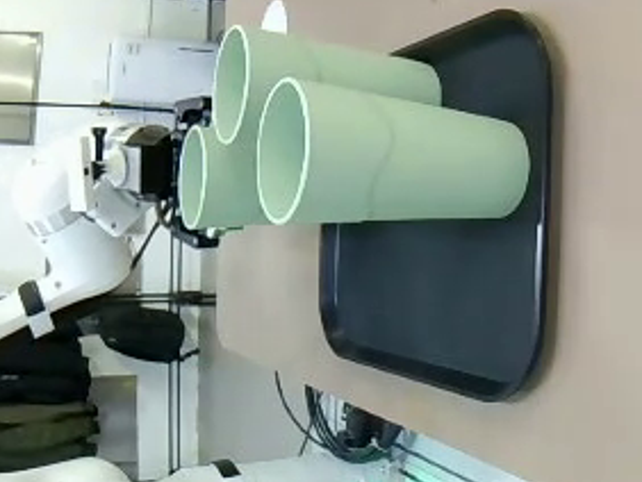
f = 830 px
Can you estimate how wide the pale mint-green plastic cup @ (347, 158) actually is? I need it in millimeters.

73 millimeters

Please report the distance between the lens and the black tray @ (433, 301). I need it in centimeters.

Somewhere near 63.4 centimeters.

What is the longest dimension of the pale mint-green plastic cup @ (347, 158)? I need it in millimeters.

Looks like 172 millimeters.

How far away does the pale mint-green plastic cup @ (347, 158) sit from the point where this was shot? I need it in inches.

17.7 inches.

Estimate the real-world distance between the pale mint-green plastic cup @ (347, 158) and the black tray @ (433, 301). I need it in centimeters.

About 20.7 centimeters apart.

